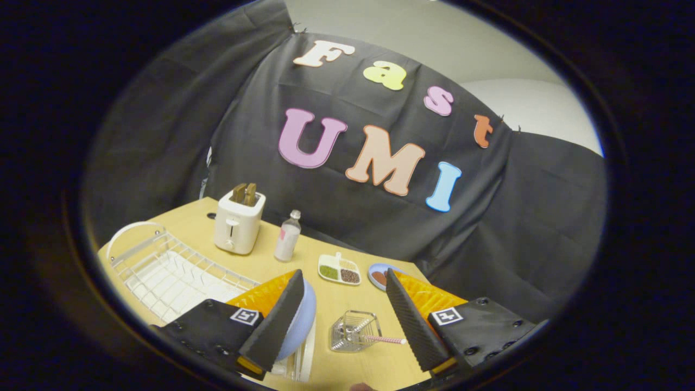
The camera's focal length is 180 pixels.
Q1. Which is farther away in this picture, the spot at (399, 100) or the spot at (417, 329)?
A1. The spot at (399, 100) is deeper.

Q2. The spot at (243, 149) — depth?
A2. I'd estimate 73.5 cm.

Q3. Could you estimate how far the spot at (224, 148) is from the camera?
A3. 71.6 cm, roughly.

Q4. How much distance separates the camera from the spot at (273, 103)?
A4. About 69.7 cm from the camera.

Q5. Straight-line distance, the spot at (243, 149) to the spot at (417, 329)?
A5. That's roughly 95.6 cm.

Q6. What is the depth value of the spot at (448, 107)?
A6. Looks like 78.7 cm.

